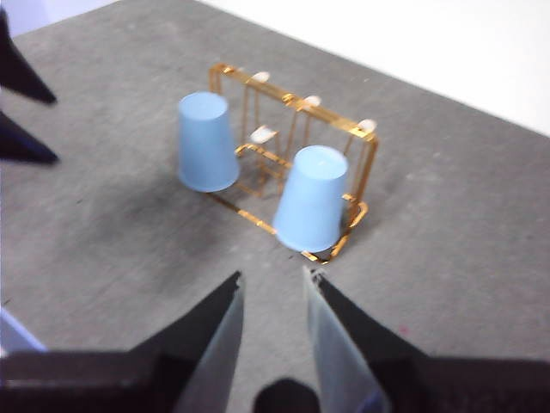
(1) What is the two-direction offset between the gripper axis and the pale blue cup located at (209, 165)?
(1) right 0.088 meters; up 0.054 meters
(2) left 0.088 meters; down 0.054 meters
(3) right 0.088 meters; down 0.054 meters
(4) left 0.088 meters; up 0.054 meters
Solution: 2
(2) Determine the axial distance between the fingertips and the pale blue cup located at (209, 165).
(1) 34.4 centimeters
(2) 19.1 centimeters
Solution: 1
